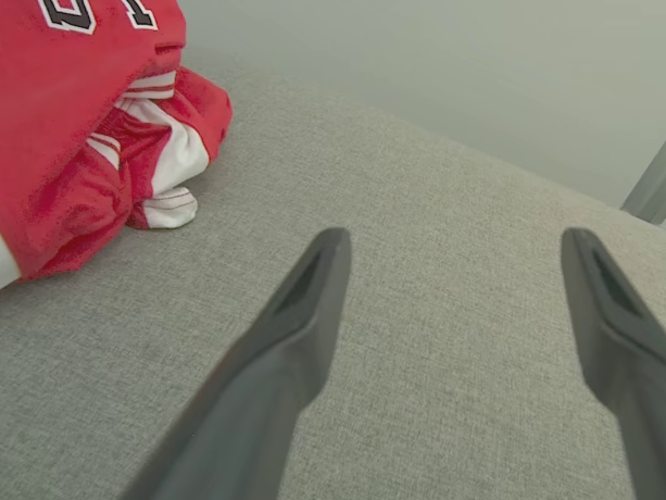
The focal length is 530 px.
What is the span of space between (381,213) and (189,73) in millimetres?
154

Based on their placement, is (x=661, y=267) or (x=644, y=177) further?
(x=644, y=177)

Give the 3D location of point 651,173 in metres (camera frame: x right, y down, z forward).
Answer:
(0.475, -0.113, 0.720)

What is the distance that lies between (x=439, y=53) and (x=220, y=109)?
0.479 m

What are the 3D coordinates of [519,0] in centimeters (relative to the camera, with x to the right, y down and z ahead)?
(24.3, -32.9, 64.8)

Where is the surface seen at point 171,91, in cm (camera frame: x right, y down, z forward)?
(-8.3, -8.3, 29.1)

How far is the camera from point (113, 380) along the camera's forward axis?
0.763 ft

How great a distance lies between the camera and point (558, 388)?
0.270m

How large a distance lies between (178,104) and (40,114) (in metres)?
0.079

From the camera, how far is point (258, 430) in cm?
7.3

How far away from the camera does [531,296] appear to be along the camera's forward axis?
321 millimetres

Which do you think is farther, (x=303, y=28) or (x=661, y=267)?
(x=303, y=28)

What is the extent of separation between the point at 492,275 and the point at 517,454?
120 millimetres

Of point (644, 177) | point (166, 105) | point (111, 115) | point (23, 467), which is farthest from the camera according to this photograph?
point (644, 177)

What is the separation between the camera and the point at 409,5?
698mm

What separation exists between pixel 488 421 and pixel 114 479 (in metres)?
0.155

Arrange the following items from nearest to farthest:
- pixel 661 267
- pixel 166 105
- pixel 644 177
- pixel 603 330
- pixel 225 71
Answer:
pixel 603 330 → pixel 166 105 → pixel 661 267 → pixel 225 71 → pixel 644 177

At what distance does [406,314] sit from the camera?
287 mm

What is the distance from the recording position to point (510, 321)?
0.983ft

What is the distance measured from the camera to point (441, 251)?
0.335 m

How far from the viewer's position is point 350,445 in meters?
0.229

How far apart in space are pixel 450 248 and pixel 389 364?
0.353 feet

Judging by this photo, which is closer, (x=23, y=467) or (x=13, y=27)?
(x=23, y=467)
